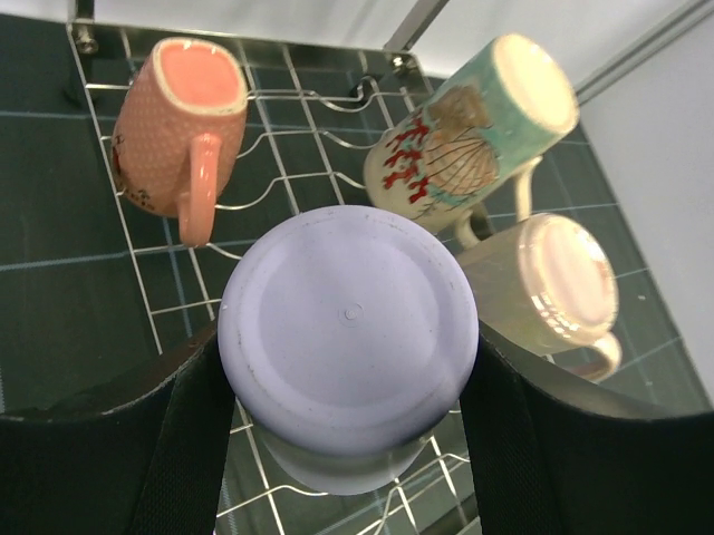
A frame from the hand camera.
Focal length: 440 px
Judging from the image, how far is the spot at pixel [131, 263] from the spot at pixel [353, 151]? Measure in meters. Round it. 0.23
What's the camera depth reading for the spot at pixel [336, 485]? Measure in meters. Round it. 0.12
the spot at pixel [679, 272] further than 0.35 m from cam yep
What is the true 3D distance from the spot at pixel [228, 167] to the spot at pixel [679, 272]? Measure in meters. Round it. 0.71
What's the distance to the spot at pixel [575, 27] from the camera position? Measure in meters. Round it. 0.57
